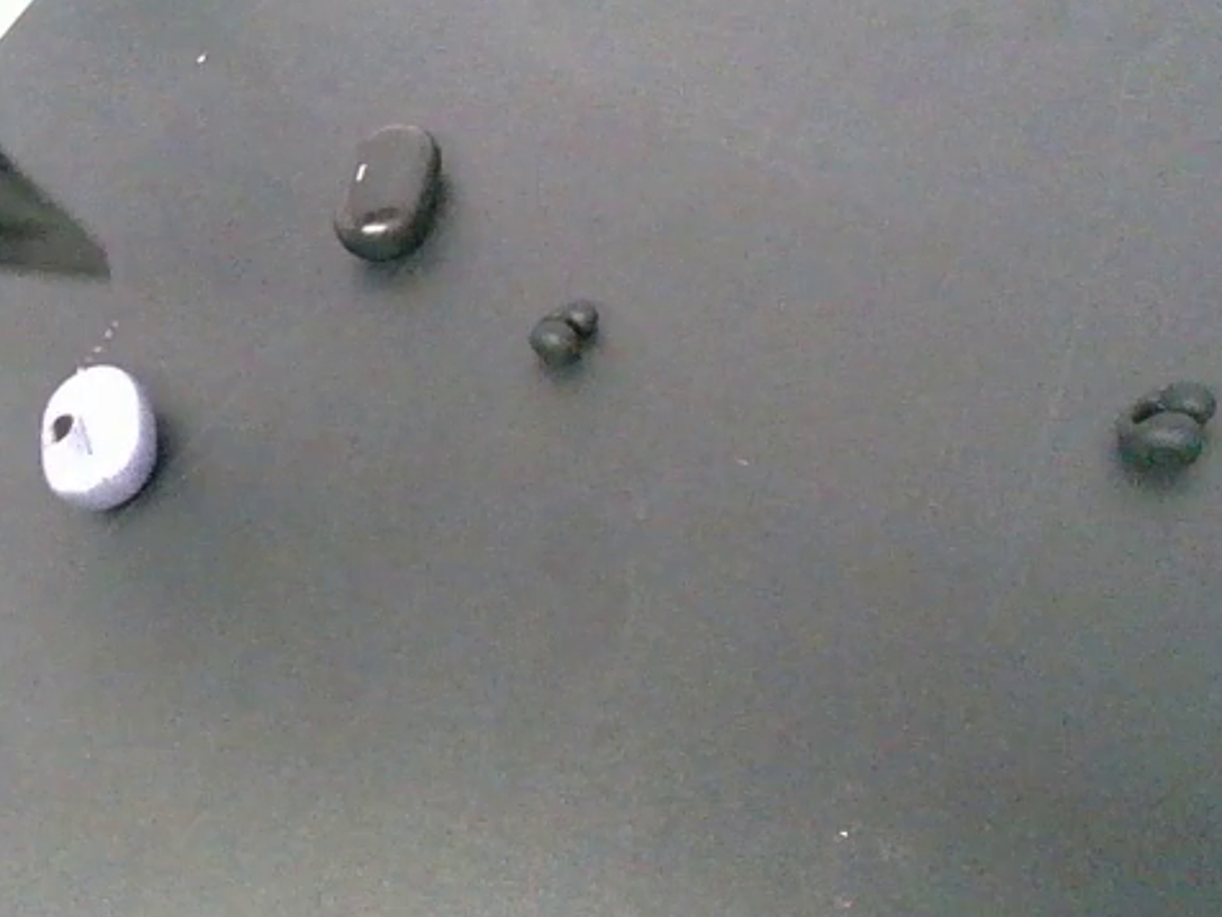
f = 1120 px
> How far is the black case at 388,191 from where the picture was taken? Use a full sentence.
Looking through the camera, the black case at 388,191 is about 0.45 metres away.
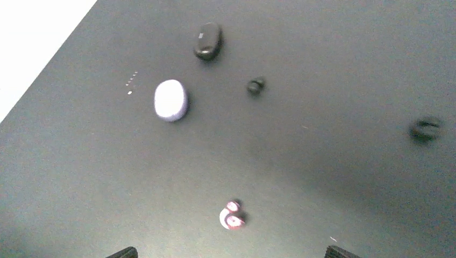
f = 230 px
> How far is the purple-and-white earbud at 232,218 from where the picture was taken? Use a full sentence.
Looking through the camera, the purple-and-white earbud at 232,218 is about 0.25 metres away.
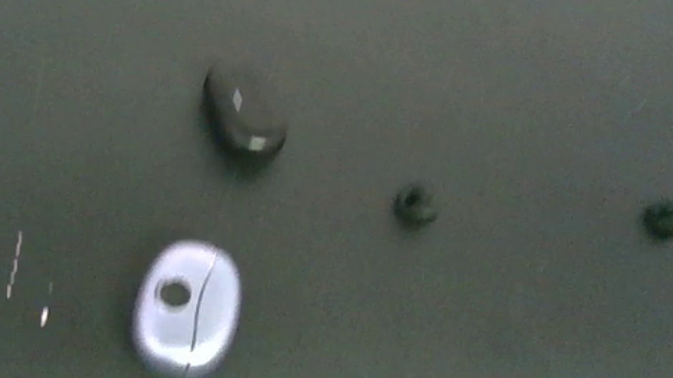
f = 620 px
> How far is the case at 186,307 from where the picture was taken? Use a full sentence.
Looking through the camera, the case at 186,307 is about 0.28 metres away.
